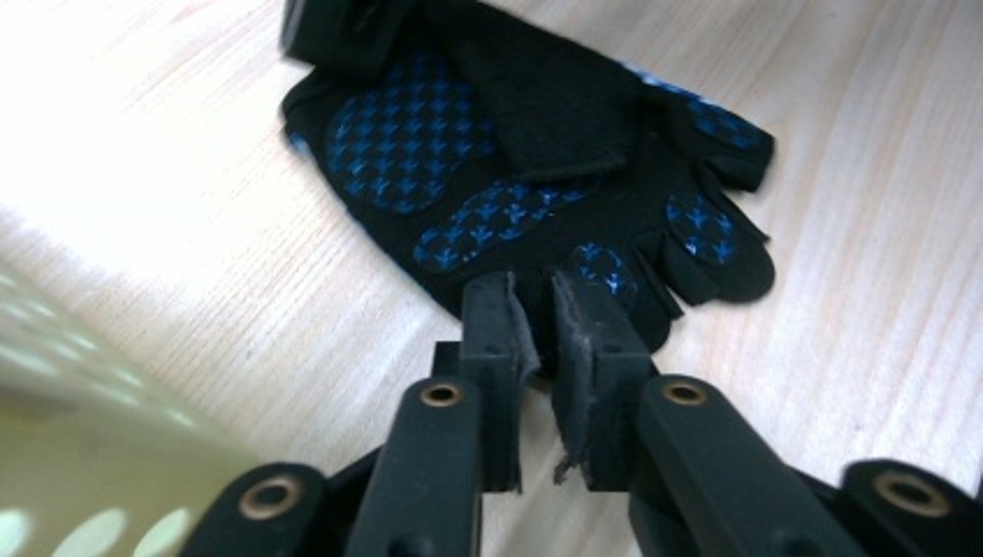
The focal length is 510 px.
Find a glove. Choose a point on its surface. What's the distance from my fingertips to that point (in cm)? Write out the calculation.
Where the fingertips would meet: pixel (534, 312), depth ≈ 11.4 cm
Glove: pixel (518, 158), depth ≈ 10.6 cm
Ahead = object depth - fingertip depth = 10.6 - 11.4 = -0.8 cm
Right of the fingertips ≈ -0.4 cm
Down from the fingertips ≈ -3.3 cm
Total distance = √(ahead² + right² + down²) = √((-0.8)² + (-0.4)² + (-3.3)²) = 3.4 cm
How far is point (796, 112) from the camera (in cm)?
13.6
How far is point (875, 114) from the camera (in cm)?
13.3
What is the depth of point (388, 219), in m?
0.11
